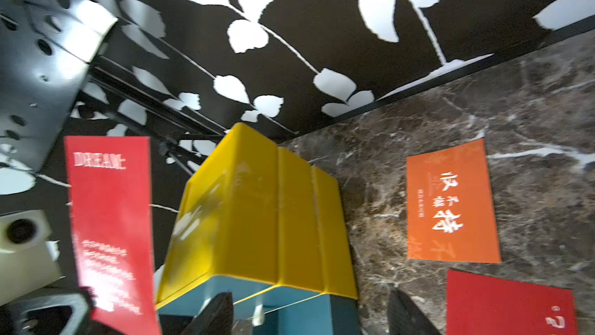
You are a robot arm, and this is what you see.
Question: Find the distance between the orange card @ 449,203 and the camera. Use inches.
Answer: Roughly 12.1 in from the viewpoint.

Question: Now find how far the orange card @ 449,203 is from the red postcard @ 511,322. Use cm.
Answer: 12.6 cm or so.

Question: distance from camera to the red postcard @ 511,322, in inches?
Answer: Roughly 8.9 in from the viewpoint.

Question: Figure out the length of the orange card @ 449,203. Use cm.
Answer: It's 13.9 cm long.

